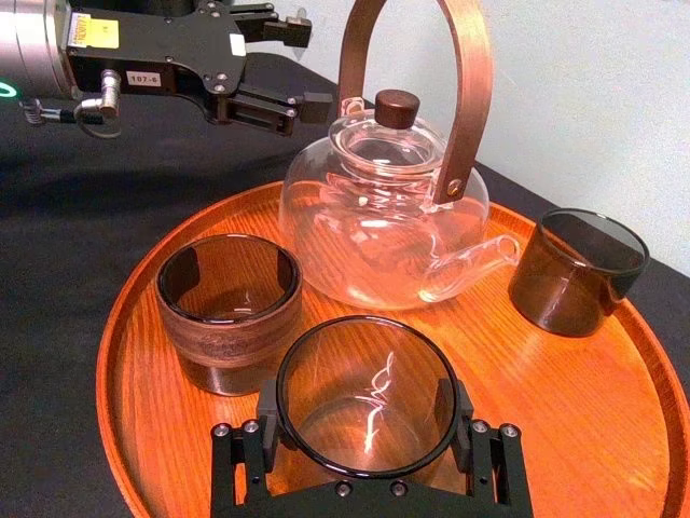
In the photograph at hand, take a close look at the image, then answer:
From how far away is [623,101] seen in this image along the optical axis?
356 mm

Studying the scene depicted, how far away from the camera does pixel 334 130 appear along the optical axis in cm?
26.8

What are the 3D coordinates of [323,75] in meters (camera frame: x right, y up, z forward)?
(-0.038, 0.307, 0.682)

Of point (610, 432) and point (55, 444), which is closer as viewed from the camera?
point (55, 444)

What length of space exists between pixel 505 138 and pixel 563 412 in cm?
31.8

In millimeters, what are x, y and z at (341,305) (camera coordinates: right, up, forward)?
(-4, -27, 283)

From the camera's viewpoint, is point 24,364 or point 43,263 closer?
point 24,364

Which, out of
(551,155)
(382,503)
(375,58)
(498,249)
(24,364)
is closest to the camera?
(382,503)

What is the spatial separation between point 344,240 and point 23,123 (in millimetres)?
436

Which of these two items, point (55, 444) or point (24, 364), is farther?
point (24, 364)

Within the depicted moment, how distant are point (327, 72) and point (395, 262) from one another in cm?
53.2

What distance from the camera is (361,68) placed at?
0.287 metres

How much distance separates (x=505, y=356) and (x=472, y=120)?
143mm

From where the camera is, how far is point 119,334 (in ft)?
0.800

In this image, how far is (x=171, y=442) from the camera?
0.659ft

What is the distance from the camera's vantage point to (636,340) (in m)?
0.273

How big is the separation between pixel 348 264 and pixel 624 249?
17.8cm

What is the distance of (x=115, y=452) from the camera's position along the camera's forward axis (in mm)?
181

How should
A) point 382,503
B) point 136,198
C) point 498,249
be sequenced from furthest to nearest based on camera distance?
point 136,198 > point 498,249 > point 382,503

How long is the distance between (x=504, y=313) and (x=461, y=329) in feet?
0.120

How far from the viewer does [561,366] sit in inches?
10.16

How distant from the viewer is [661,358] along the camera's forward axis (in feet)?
0.822

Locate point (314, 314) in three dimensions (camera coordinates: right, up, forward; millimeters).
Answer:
(-22, -32, 275)
